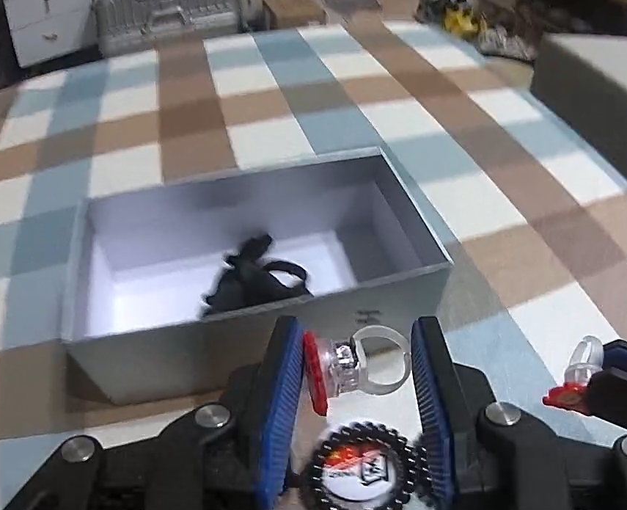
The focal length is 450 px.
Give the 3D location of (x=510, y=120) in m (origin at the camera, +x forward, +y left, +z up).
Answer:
(0.410, -0.197, 0.134)

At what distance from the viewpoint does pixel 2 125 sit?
413 millimetres

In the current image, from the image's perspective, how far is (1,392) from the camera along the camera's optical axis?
8.50 inches

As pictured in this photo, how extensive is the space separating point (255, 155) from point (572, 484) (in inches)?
13.38

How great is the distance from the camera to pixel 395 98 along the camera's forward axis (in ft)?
1.42

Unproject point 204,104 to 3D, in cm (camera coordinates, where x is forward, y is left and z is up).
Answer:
(42.2, 11.0, 14.7)

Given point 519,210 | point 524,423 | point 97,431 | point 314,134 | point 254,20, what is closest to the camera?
point 524,423

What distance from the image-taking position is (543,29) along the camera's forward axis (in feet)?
4.56

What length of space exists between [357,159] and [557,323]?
0.16 meters

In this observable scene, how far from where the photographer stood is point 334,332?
0.700 feet

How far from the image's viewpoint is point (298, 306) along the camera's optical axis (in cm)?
19.2

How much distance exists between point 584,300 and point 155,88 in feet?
1.49

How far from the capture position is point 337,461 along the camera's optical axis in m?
0.20

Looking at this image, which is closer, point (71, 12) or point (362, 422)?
point (362, 422)

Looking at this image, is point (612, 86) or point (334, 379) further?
point (612, 86)

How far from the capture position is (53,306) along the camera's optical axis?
0.26 metres

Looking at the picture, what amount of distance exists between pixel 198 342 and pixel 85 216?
103 millimetres
